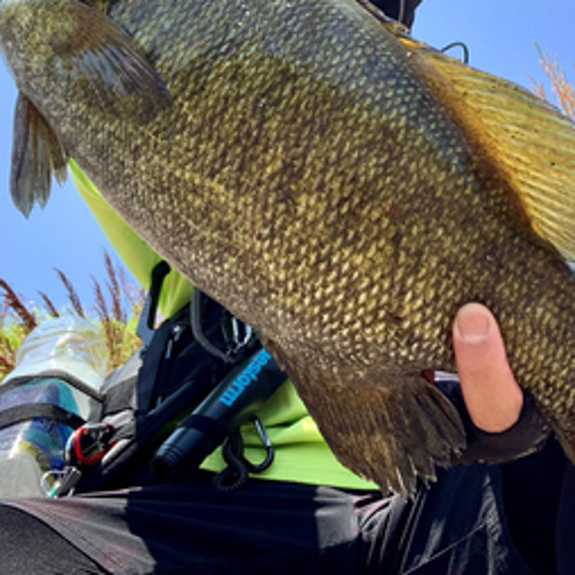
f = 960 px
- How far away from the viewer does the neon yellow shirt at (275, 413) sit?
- It's about 0.794 metres away.
